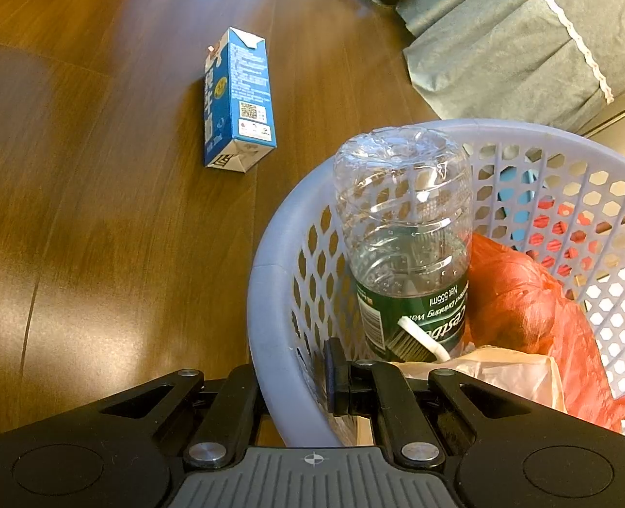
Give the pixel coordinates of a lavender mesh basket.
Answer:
[276, 245]

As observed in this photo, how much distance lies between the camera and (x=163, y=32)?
1.221 ft

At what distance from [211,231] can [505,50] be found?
730mm

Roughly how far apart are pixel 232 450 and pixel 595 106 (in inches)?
39.25

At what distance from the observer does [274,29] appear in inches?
20.49

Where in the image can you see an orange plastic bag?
(533, 308)

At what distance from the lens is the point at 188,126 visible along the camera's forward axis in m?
0.348

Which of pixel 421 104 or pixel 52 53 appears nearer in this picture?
pixel 52 53

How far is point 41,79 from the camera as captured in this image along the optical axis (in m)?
0.260

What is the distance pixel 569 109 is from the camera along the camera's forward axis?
0.687 meters

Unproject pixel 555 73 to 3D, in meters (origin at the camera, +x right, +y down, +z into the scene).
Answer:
(0.516, -0.394, 0.630)

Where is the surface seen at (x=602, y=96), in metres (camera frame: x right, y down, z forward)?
(0.664, -0.374, 0.636)

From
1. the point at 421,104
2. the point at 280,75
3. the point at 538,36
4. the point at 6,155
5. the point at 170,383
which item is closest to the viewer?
the point at 170,383

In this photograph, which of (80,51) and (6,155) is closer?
(6,155)

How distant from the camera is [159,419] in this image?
6.7 centimetres

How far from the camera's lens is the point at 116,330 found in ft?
0.793

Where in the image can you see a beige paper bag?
[499,376]

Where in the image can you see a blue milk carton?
(237, 99)

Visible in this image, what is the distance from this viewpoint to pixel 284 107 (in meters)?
0.440

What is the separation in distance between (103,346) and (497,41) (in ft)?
2.812

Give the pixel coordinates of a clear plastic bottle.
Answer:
[404, 235]

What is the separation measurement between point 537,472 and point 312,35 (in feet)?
2.275
